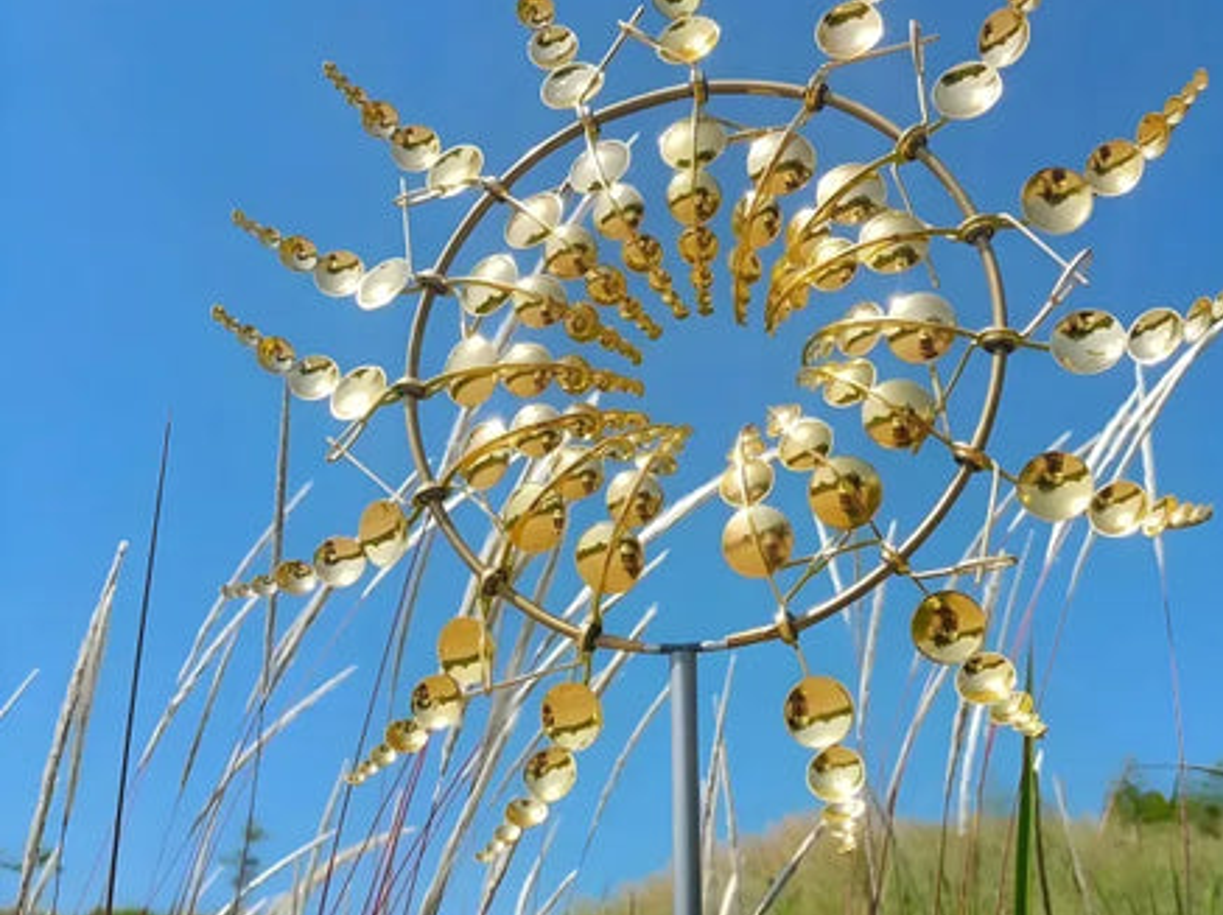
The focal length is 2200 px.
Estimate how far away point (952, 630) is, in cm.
71.5
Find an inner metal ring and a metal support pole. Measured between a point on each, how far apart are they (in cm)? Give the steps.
Inner metal ring: at (891, 549), depth ≈ 72.7 cm
Metal support pole: at (687, 905), depth ≈ 74.3 cm
Difference in the image plane ≈ 13.9 cm
Depth difference = 74.3 − 72.7 = 1.6 cm
Total distance = √(difference in the image plane² + depth difference²) = √(13.9² + 1.6²) = 14.0 cm
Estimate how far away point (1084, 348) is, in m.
0.721
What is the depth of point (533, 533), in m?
0.744
